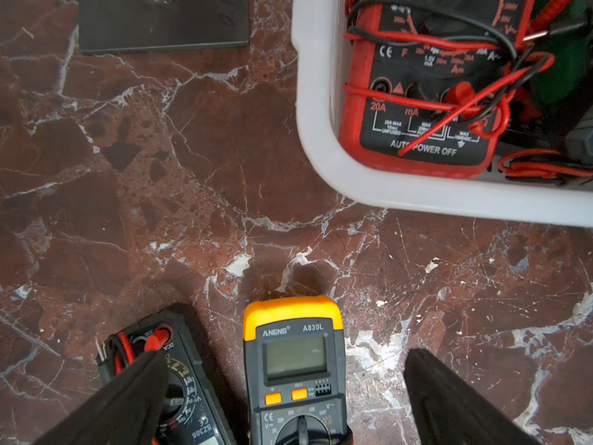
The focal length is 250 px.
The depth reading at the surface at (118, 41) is 20.1 centimetres.
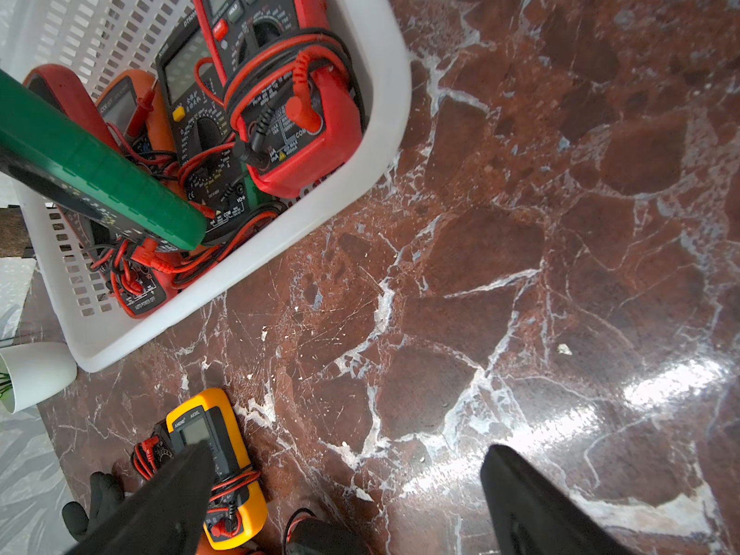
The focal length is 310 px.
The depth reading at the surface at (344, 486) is 28.1 centimetres.
